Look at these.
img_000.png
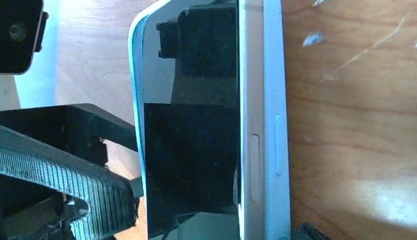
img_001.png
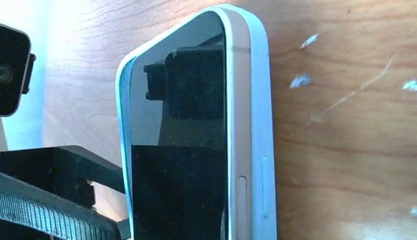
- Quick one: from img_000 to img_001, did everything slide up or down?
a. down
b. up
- a
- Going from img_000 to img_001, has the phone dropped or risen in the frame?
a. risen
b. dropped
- b
